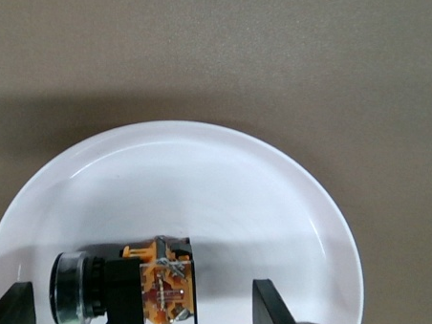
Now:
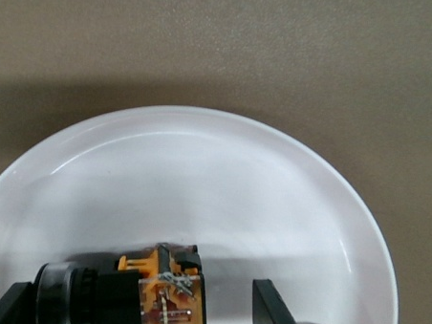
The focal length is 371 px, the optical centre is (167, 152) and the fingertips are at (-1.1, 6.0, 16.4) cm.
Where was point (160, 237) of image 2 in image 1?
[159, 230]
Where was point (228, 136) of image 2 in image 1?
[217, 144]
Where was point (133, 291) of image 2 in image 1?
[135, 274]
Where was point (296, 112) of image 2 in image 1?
[274, 122]
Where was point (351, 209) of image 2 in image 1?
[322, 204]
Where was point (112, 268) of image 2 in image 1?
[117, 255]
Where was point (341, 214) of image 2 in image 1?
[314, 208]
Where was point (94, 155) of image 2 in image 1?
[105, 162]
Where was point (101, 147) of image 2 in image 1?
[111, 155]
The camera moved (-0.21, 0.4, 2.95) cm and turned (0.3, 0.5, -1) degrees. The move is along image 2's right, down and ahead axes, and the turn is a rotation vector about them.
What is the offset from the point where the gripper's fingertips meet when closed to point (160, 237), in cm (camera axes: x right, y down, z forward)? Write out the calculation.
Match in image 1: (159, 230)
Lens distortion: small
Corrected for the turn = (159, 230) rotated by (-0.3, -0.5, 1) degrees = (154, 232)
Parallax in x = 154 - 160 = -6 px, too small to triangulate
Depth by eye: about 16.3 cm
Right of the camera = (x - centre x) * depth / focal length = (160 - 167) * 16.3 / 371 = -0.3 cm
Down from the camera = (y - centre y) * depth / focal length = (237 - 152) * 16.3 / 371 = 3.7 cm
Offset = (right, down, depth) - fingertips = (-0.3, 3.7, 16.3) - (-1.1, 6.0, 16.4) = (0.8, -2.3, -0.1) cm
Would closing now pinch that exact spot? no
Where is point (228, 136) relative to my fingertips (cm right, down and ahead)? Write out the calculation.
Match in image 1: (217, 144)
Lens distortion: small
Corrected for the turn = (217, 144) rotated by (-0.3, -0.5, 1) degrees = (214, 147)
Parallax in x = 214 - 228 = -14 px
Pixels from centre = 214 - 167 = 47 px
Depth = (focal length * move right - pixels from centre * move ahead) / parallax = (371 * (-0.21) - 47 * 2.95) / (-14) = (-77.91 - 138.65) / (-14) = -216.56 / (-14) = 15.5 cm
Right of the camera = (x - centre x) * depth / focal length = (228 - 167) * 15.5 / 371 = 2.5 cm
Down from the camera = (y - centre y) * depth / focal length = (136 - 152) * 15.5 / 371 = -0.7 cm
Offset = (right, down, depth) - fingertips = (2.5, -0.7, 15.5) - (-1.1, 6.0, 16.4) = (3.6, -6.7, -0.9) cm
Would closing now pinch that exact spot? no
